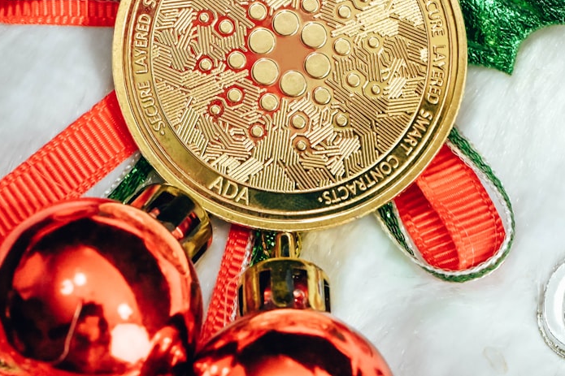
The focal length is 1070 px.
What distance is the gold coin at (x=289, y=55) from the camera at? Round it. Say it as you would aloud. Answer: five inches
